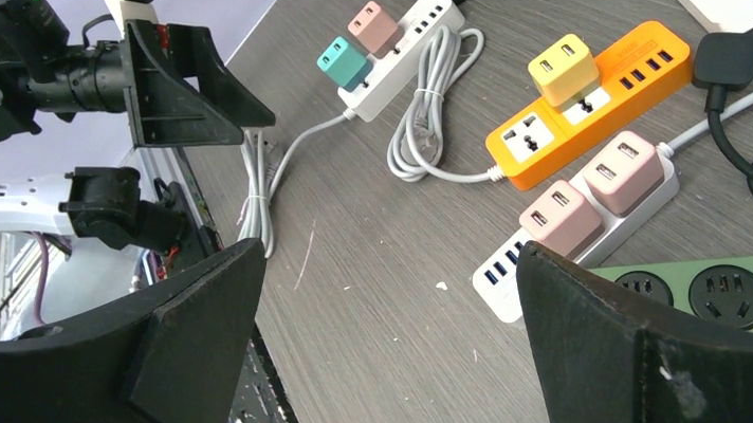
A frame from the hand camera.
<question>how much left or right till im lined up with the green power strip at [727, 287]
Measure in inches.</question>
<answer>7 in right</answer>
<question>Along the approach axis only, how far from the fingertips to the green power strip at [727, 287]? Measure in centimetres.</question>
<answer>4 cm</answer>
